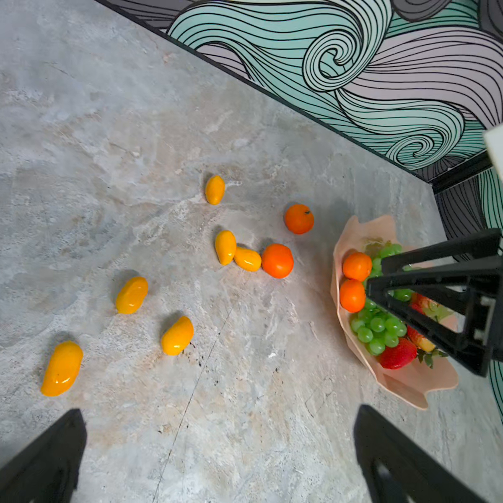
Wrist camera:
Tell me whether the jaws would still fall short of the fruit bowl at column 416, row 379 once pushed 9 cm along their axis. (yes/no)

yes

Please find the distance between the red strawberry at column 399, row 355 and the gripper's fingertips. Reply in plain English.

36.8 cm, roughly.

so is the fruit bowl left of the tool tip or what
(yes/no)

no

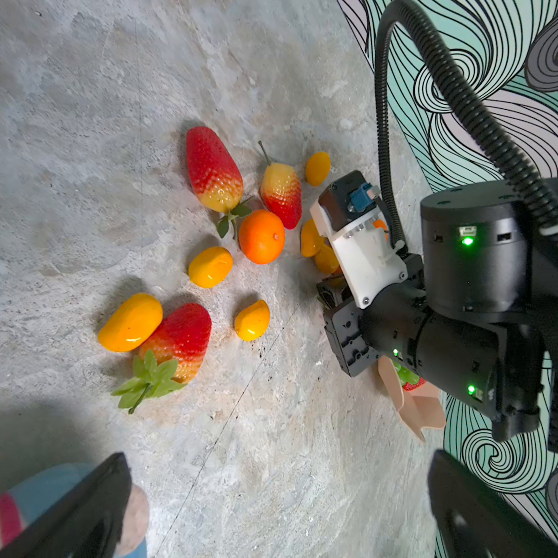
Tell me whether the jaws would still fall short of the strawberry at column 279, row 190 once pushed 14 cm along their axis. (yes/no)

yes

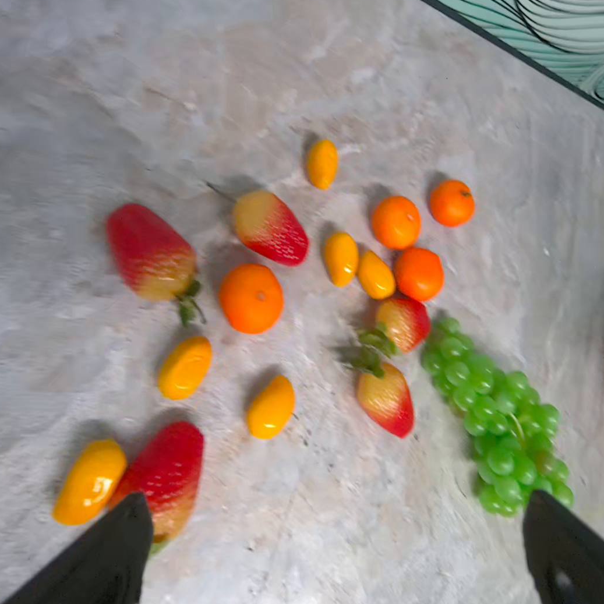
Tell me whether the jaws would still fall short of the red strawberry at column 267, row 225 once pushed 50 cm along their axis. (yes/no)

no

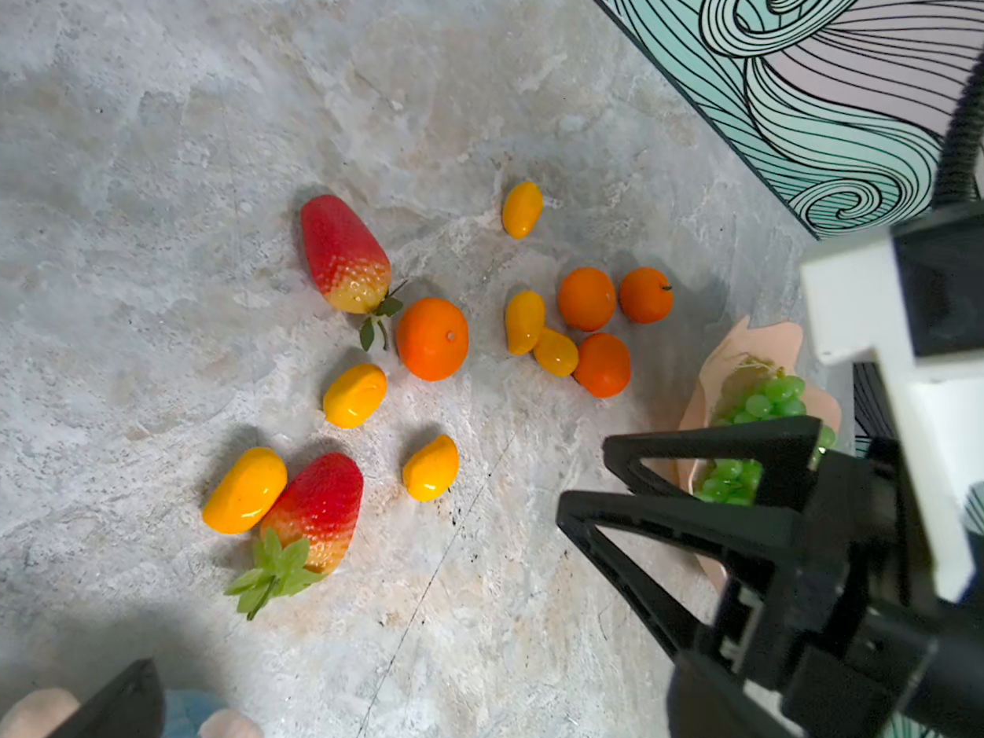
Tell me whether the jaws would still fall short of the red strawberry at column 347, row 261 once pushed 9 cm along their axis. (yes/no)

yes

